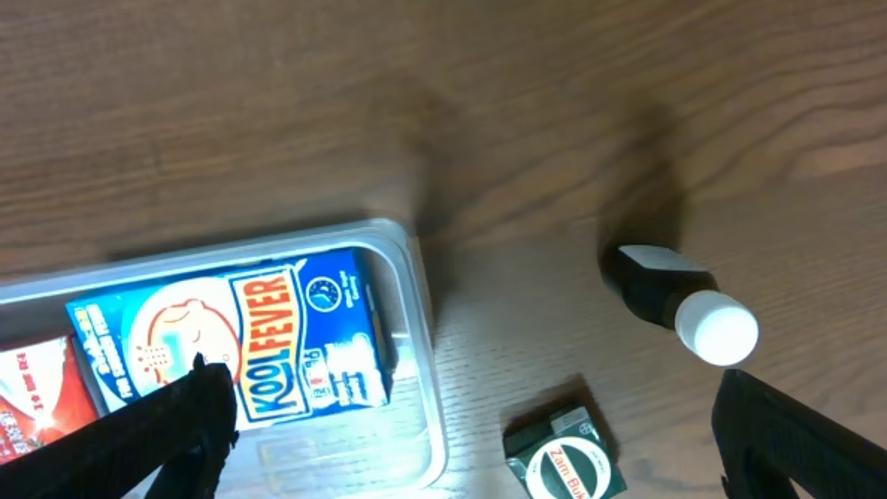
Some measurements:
Assuming grippers parked at each side edge of the image and the closer one picks things up, will the right gripper pick up the white cap at (714,324)?
yes
Measuring the gap starting at the white cap at (714,324) and ending at the gripper, which direction would the ruler point, from the camera's view, right or left?
left
